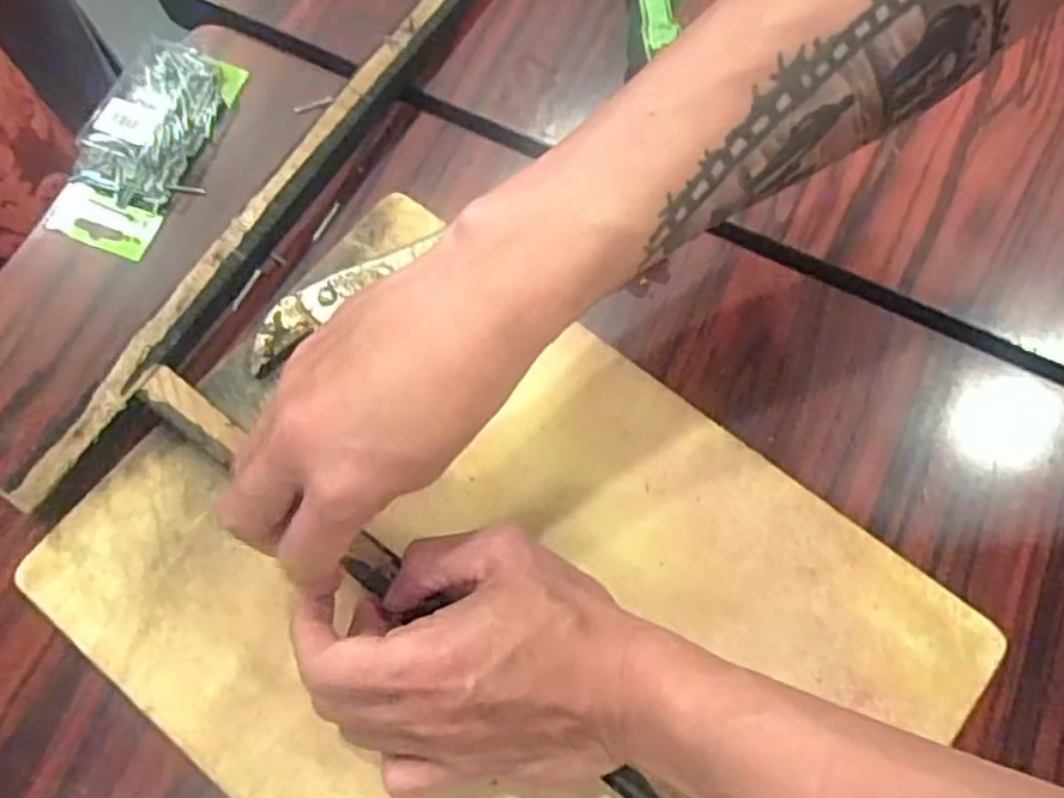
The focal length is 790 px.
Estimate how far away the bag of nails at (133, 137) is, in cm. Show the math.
Edges: (190, 46), (105, 252)
Actual size ≈ 11.6 cm
Size in pixels = sqrt((190 - 105)^2 + (252 - 46)^2) = 223 px
Depth = focal length * actual size / size in pixels = 790 * 11.6 / 223 = 41.1 cm
